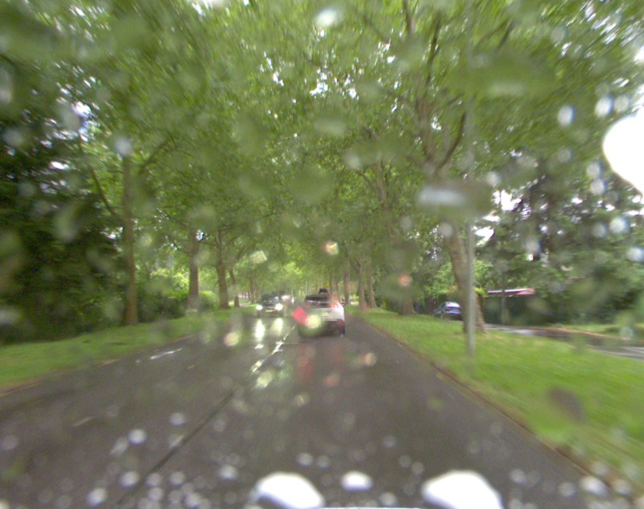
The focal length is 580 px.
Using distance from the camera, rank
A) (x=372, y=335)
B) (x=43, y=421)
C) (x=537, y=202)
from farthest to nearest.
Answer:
(x=537, y=202)
(x=372, y=335)
(x=43, y=421)

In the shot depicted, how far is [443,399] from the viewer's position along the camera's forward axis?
815cm

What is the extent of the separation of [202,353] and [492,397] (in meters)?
9.60

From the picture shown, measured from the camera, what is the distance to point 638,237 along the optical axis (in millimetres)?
29066

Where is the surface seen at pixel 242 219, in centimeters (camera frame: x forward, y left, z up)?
(4374, 597, 244)

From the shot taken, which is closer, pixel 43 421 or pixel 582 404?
pixel 582 404

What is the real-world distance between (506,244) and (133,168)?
61.9 feet

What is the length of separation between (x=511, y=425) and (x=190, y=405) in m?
4.24

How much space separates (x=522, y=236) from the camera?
2868 cm

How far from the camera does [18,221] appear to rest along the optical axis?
80.9 ft

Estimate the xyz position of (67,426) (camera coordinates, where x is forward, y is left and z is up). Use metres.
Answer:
(6.82, 3.02, -2.03)

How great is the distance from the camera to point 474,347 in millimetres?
13965

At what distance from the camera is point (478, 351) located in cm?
1278

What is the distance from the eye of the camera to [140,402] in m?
8.21

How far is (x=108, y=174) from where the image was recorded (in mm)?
31573

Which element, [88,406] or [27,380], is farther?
[27,380]

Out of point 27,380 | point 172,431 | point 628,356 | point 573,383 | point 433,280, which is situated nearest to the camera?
point 172,431

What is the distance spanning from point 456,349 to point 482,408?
571cm

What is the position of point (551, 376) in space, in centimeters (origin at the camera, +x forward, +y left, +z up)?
(908, -364, -193)

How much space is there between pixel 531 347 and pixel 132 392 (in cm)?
1006

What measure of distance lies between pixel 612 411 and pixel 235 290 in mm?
64329

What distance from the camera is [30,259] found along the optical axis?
84.3 ft

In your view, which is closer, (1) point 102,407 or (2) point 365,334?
(1) point 102,407
